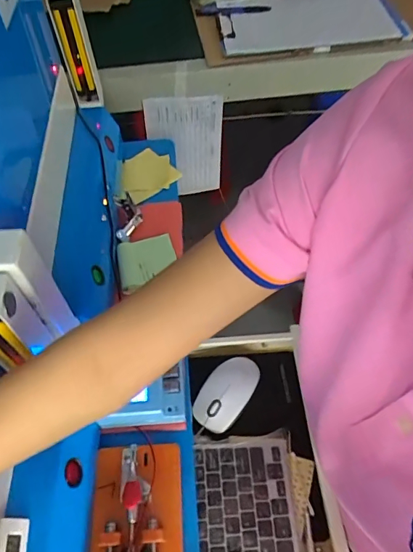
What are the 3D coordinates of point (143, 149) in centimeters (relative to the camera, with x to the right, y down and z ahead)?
(-10.9, -21.5, 75.2)

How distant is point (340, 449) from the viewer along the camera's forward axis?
1.043 feet

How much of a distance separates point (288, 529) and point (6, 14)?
2.107ft

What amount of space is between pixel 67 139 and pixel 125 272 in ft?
0.89

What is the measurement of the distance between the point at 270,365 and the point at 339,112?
1.326 ft

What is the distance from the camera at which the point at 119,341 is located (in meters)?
0.29

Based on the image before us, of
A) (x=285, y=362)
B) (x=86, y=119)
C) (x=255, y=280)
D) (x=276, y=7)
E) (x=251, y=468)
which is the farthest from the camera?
(x=276, y=7)

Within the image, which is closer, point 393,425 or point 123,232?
point 393,425

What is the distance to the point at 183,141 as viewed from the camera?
32.37 inches

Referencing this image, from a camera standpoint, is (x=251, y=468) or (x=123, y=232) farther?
(x=123, y=232)

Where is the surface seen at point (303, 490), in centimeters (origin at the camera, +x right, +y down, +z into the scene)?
(11.4, 25.4, 50.1)

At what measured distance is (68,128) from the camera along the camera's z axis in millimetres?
700

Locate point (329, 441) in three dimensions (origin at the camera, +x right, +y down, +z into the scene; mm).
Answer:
(95, 127, 329)

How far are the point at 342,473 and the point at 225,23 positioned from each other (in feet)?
2.51

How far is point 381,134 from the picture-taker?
0.24 metres

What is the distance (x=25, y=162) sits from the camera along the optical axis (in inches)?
28.64

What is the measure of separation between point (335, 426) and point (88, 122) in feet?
1.89

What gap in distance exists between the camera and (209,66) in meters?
0.75

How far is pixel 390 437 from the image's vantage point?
11.01 inches

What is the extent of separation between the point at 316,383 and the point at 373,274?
0.370 feet

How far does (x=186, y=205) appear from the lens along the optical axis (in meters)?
0.92

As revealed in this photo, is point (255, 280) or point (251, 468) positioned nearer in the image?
point (255, 280)

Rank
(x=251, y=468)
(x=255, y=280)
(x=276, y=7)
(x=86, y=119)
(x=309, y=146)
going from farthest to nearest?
(x=276, y=7), (x=86, y=119), (x=251, y=468), (x=255, y=280), (x=309, y=146)
